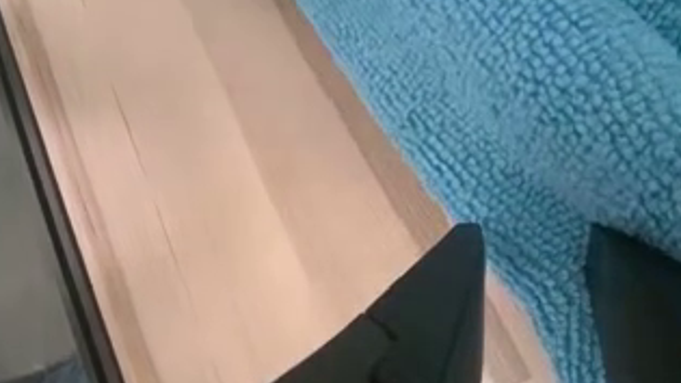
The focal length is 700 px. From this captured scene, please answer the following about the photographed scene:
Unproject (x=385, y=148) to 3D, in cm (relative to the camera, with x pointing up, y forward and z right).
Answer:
(0.9, 14.0, 0.9)

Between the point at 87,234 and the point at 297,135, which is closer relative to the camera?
the point at 297,135

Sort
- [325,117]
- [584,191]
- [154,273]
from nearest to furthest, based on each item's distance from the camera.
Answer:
[584,191] → [325,117] → [154,273]

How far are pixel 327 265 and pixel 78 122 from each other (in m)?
0.109

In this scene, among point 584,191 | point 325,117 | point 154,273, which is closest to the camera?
point 584,191

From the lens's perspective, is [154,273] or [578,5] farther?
[154,273]

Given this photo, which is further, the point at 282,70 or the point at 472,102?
the point at 282,70

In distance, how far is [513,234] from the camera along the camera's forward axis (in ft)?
0.359

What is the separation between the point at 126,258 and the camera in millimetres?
209

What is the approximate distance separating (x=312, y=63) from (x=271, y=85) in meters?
0.013

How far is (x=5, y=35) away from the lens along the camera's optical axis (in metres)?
0.257

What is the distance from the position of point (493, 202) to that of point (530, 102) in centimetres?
1.9

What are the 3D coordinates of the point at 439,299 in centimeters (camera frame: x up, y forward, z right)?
(-1.2, 7.7, 1.1)

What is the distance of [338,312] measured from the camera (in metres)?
0.149

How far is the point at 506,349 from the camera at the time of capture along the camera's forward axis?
123mm

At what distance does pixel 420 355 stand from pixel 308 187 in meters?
0.091

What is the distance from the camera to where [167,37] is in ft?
0.612

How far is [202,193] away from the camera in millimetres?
180

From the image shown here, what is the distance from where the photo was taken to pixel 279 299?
16.2 centimetres

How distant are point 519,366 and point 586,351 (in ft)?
0.068

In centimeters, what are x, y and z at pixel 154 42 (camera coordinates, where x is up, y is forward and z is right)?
(3.9, 19.1, -4.7)

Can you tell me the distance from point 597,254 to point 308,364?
52mm

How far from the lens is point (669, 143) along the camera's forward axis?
86 mm
